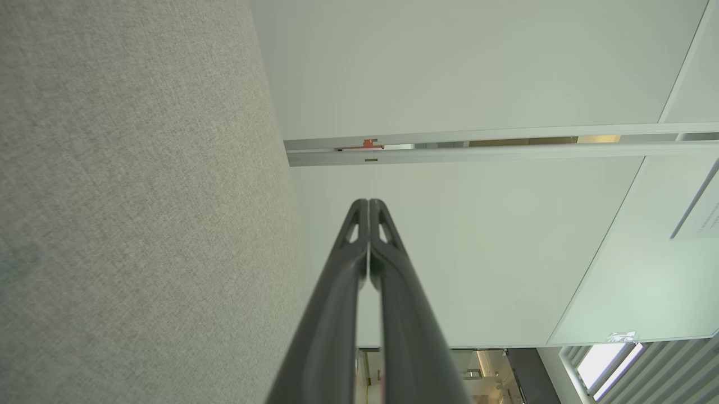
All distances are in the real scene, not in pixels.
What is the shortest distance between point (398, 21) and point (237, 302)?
1.991 feet

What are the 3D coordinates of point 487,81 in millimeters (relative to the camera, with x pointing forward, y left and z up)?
(617, -294, 257)

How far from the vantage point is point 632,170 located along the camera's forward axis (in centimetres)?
68.8

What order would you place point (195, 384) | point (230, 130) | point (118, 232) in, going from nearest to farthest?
point (118, 232) → point (195, 384) → point (230, 130)

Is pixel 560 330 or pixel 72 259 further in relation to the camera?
pixel 560 330

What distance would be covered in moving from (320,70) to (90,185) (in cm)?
58.4

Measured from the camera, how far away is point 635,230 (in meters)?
0.761

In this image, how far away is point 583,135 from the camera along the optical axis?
64.3 cm

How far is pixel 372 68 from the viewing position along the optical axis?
632 mm

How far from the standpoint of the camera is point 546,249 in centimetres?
82.7

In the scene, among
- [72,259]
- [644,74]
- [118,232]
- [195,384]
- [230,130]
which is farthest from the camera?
[644,74]

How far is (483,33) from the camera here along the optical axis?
57.0 cm

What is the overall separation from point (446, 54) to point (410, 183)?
33.1cm

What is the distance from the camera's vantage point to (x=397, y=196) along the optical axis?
788mm

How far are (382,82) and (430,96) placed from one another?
0.119 m

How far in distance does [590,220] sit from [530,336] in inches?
21.36

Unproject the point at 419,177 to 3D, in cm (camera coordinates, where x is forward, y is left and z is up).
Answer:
(75.4, -16.7, 4.4)

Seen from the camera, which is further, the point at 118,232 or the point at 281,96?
the point at 281,96

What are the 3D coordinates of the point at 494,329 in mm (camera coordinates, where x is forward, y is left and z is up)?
(1030, -519, -520)

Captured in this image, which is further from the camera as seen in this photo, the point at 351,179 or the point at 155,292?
the point at 351,179

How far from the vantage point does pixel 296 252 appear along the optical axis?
431mm

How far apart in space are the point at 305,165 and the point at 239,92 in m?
0.490

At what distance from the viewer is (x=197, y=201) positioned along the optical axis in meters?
0.213
